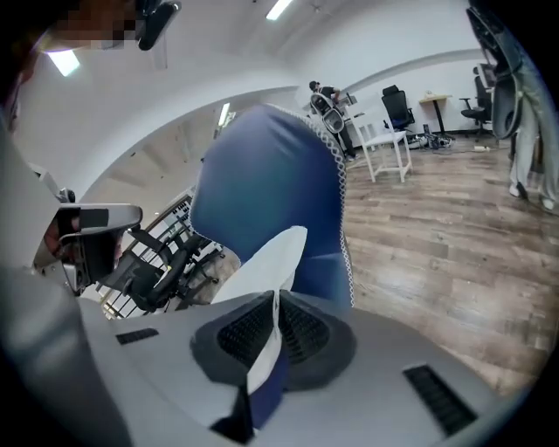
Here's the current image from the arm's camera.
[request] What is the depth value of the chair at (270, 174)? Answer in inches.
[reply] 10.2
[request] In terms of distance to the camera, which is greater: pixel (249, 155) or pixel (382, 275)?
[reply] pixel (382, 275)
